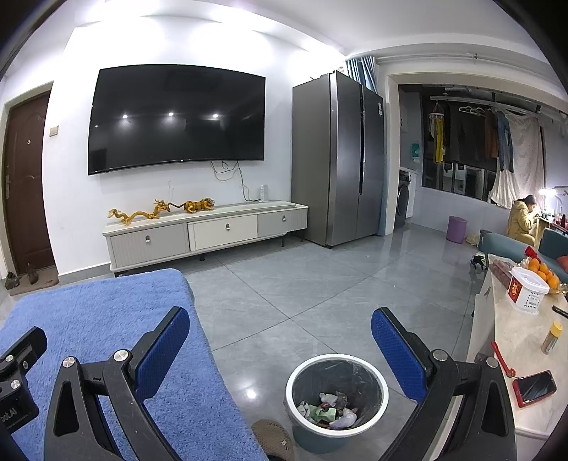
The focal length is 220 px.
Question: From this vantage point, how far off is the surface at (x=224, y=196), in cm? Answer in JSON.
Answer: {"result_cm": 189.9}

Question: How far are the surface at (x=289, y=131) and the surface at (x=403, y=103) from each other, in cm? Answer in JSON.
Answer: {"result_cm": 260.0}

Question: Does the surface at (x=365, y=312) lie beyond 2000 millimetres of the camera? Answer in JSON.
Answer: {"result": false}

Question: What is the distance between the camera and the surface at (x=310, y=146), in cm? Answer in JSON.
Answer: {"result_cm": 196.1}

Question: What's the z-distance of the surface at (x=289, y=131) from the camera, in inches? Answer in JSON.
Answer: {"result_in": 83.0}

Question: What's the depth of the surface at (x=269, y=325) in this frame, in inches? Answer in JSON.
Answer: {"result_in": 40.6}

